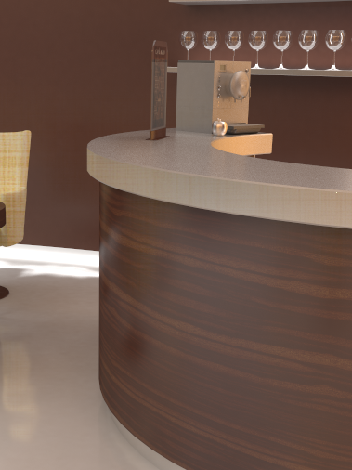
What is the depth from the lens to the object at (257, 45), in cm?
505.5
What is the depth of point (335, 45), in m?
4.720
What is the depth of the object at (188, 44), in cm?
529.3
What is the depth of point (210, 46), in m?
5.157
